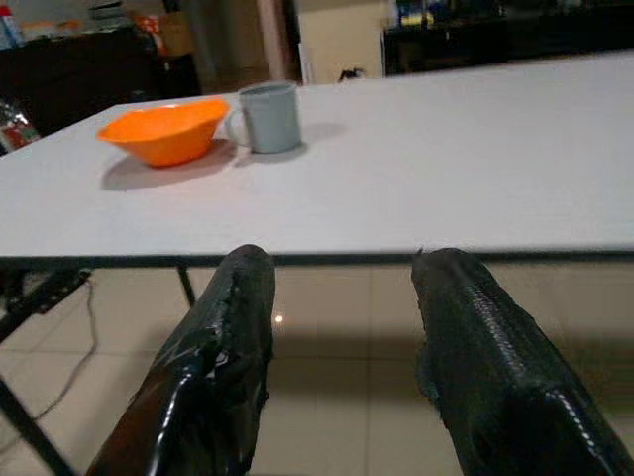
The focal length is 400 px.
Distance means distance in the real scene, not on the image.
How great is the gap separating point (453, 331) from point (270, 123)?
0.47 meters

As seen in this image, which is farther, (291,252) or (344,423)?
(344,423)

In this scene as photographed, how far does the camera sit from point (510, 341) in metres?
0.06

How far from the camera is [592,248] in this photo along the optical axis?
0.27 m

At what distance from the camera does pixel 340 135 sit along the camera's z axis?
55.9 centimetres

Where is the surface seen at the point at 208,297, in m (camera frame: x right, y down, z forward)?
(-0.019, 0.011, 0.073)

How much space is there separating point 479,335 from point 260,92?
537 mm

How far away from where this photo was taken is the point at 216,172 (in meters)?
0.50

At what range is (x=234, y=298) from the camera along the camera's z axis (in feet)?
0.24

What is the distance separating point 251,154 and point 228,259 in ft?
1.53

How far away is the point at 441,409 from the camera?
0.08 metres

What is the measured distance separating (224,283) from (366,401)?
91.2cm

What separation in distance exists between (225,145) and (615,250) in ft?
1.56

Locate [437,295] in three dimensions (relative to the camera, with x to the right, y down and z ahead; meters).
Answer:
(0.025, 0.012, 0.083)

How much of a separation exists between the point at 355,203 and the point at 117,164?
378 mm

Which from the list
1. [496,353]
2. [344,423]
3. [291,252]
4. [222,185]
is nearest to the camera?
[496,353]

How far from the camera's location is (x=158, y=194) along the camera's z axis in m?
0.46

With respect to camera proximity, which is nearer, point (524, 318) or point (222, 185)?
point (524, 318)

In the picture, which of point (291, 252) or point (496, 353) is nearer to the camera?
point (496, 353)

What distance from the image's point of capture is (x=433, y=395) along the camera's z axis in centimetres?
8.4

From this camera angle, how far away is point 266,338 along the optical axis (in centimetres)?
8.2

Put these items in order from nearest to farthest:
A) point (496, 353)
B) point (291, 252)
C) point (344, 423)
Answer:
point (496, 353) < point (291, 252) < point (344, 423)

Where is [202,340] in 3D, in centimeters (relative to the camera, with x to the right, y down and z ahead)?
(-1.8, 1.6, 6.3)
